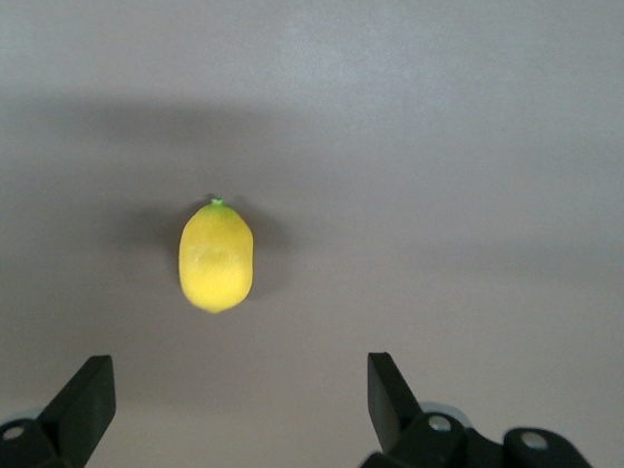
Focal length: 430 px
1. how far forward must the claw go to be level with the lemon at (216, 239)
0.160m.
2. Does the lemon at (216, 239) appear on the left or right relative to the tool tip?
Left.
